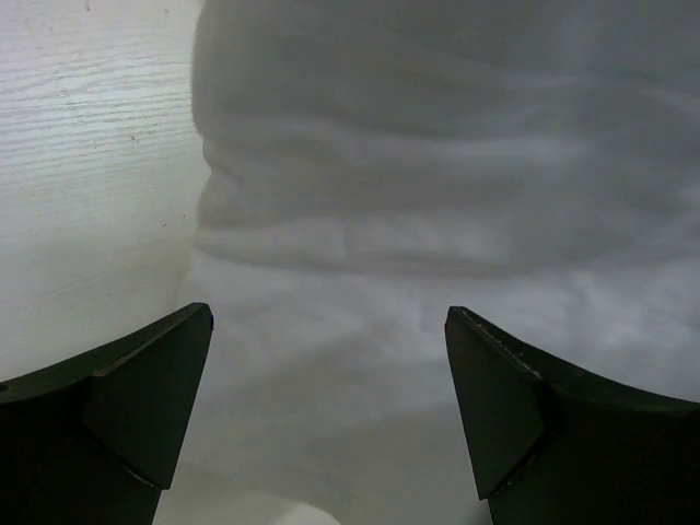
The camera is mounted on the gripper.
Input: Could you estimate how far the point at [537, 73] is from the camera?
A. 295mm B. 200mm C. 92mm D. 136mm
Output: A
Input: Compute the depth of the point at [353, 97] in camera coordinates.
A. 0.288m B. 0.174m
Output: A
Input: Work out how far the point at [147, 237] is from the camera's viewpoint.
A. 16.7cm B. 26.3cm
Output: B
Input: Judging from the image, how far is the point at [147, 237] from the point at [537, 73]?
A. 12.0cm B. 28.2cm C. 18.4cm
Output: B
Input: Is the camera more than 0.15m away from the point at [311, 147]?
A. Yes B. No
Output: A
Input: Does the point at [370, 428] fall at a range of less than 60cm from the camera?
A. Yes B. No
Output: A
